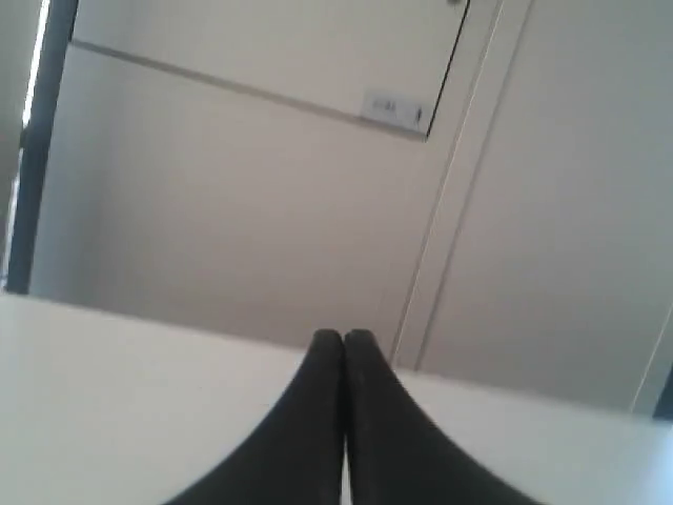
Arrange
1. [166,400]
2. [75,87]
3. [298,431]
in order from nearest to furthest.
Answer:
[298,431], [166,400], [75,87]

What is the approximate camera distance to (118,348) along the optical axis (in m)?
0.641

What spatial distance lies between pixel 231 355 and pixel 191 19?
21.21 inches

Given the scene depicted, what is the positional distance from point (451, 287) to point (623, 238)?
1.071 ft

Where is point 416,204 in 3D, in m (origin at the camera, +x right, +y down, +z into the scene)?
(0.147, -0.044, 0.921)

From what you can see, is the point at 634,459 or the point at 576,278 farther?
the point at 576,278

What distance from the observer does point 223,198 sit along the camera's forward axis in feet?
2.947

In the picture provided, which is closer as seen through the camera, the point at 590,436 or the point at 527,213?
the point at 590,436

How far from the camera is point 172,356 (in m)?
0.655

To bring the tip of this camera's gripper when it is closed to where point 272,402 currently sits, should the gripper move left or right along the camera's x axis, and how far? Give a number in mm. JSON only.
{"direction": "left", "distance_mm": 74}

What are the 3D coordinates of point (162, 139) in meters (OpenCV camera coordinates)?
(-0.290, -0.151, 0.875)

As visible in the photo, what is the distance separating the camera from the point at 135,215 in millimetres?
893

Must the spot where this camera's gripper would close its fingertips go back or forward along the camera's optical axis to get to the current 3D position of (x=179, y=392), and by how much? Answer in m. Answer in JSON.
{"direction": "forward", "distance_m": 0.458}

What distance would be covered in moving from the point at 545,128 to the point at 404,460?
3.096ft

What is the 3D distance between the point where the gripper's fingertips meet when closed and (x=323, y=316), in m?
0.832

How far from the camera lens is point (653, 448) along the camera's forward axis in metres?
0.711

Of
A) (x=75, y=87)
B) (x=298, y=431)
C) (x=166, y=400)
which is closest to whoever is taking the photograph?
(x=298, y=431)

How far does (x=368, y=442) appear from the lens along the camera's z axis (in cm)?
7.4

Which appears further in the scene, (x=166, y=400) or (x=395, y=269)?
(x=395, y=269)

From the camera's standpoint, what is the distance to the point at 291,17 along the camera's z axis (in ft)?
2.819

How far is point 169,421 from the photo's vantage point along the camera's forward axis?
0.524 meters

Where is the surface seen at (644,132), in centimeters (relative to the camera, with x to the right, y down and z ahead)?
(54.9, -17.2, 92.9)

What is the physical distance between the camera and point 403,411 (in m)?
0.081

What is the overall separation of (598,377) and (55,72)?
110.6 cm

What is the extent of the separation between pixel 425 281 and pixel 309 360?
2.842ft

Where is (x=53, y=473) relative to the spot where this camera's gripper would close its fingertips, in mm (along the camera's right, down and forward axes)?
(-225, 162, 295)

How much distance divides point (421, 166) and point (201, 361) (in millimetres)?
494
